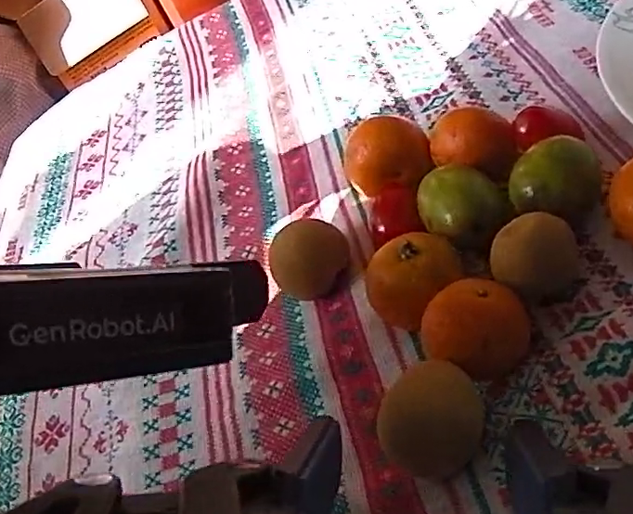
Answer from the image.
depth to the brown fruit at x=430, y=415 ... 6 inches.
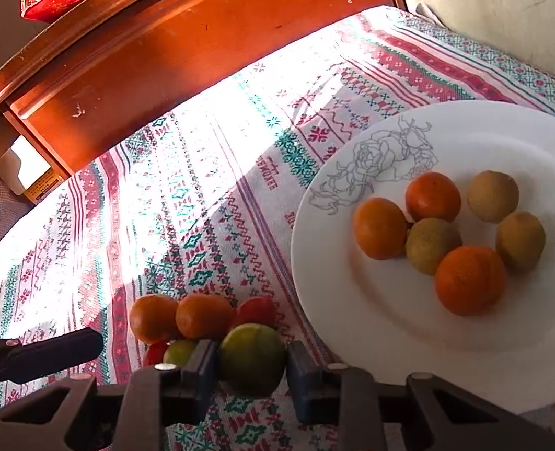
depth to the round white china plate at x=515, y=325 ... 6 inches.
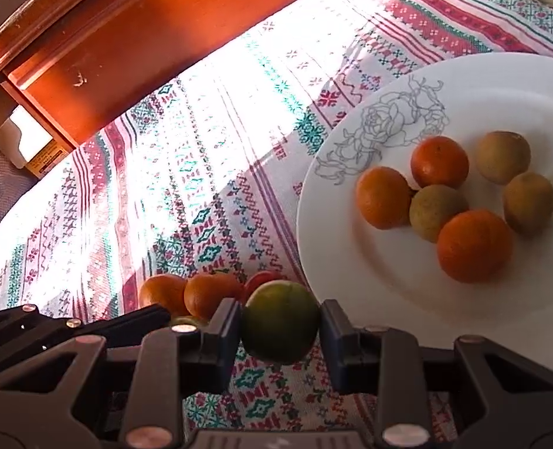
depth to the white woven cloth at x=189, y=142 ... 13 inches.
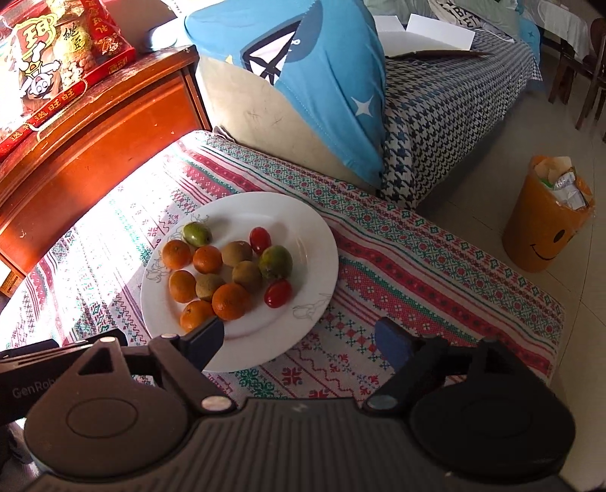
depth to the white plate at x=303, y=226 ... 11 inches.
